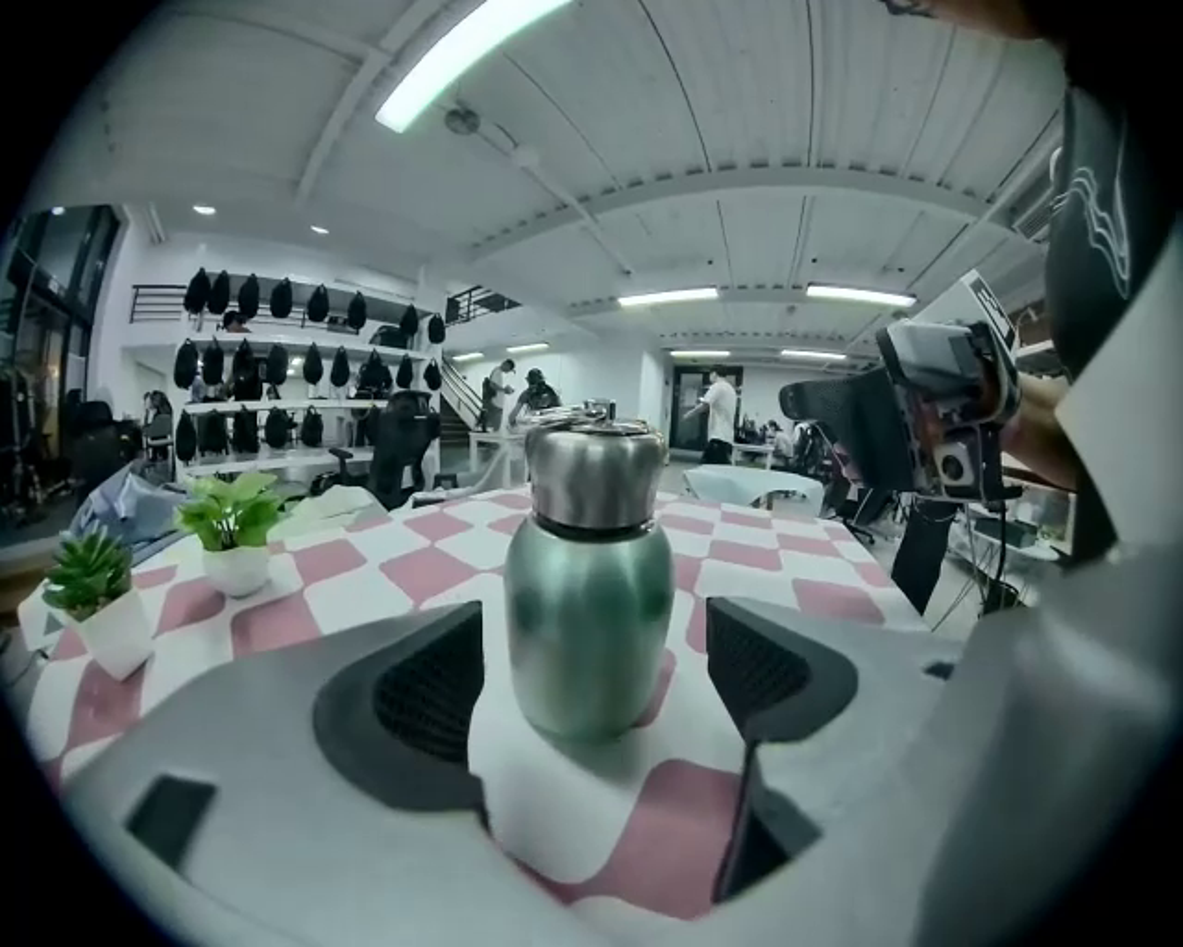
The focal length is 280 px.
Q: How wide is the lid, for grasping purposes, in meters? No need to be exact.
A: 0.04 m.
